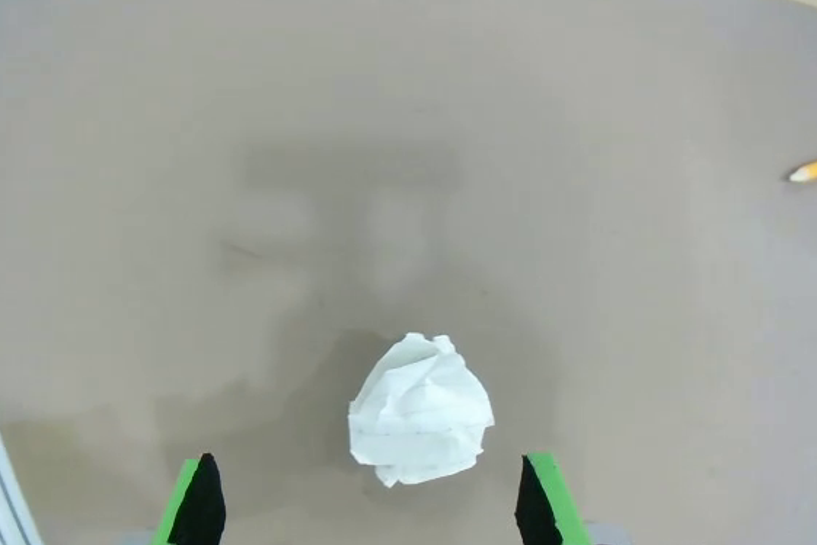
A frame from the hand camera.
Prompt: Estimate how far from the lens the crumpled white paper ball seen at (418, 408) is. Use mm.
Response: Around 159 mm.

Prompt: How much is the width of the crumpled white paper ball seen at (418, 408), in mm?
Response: Around 46 mm.

